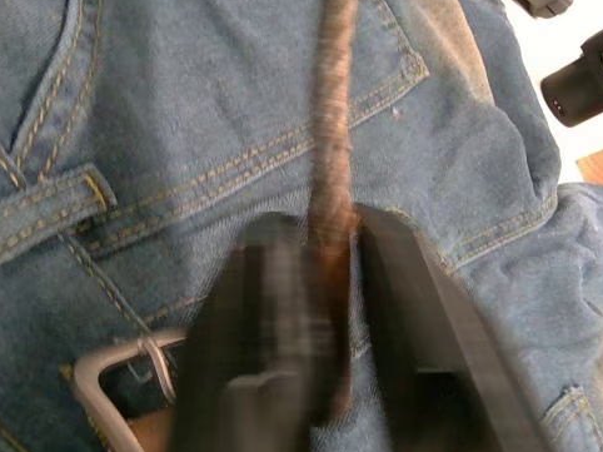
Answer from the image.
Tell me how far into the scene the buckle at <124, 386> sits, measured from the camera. Approx. 12 cm.
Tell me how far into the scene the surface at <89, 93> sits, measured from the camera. Approx. 14 cm.
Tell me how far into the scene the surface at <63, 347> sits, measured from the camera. Approx. 12 cm.
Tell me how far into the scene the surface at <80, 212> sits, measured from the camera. Approx. 13 cm.
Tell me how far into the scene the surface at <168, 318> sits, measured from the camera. Approx. 14 cm.
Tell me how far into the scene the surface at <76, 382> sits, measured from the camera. Approx. 11 cm.
